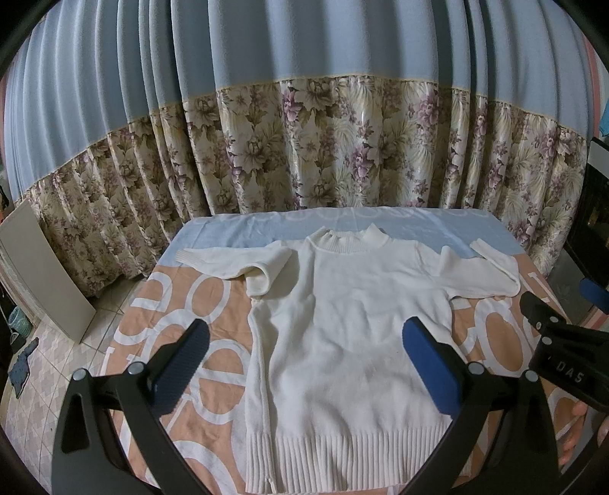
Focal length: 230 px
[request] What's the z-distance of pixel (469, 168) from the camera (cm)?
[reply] Approx. 66.2 centimetres
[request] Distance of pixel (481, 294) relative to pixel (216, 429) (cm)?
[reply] Approx. 52.3 centimetres
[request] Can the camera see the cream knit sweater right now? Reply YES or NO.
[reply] YES
